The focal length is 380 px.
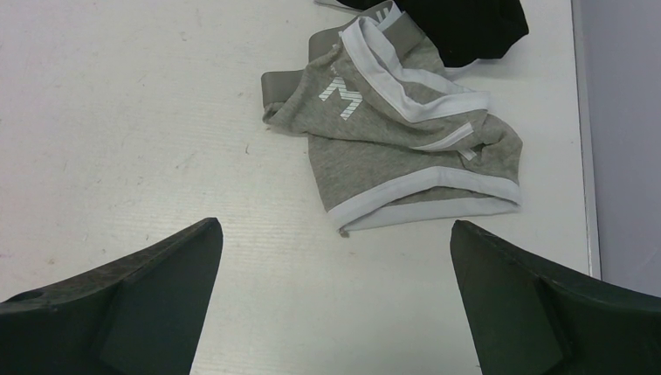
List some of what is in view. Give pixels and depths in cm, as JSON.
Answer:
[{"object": "black garment", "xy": [447, 8], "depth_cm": 33.3}, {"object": "grey garment", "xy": [395, 148], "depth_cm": 35.2}]

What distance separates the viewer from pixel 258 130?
0.37m

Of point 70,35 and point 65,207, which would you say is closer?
point 65,207

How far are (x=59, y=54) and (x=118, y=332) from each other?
0.41 metres

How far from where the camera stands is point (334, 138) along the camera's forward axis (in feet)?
1.17

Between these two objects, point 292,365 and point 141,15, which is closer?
point 292,365

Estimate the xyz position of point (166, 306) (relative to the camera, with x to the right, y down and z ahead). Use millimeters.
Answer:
(-44, 32, 104)

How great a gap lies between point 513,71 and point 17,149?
49.3 centimetres

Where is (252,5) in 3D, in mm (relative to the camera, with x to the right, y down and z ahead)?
(-82, -193, 400)

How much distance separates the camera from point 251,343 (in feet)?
1.05

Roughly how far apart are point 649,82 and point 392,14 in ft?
0.83

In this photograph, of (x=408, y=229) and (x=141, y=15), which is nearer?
(x=408, y=229)

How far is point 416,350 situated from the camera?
0.32 metres

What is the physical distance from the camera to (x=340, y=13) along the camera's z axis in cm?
40.0

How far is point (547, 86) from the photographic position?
38.4 cm

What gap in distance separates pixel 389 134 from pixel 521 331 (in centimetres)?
26.4

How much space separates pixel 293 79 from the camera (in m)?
0.36

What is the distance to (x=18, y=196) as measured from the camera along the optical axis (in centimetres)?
34.8
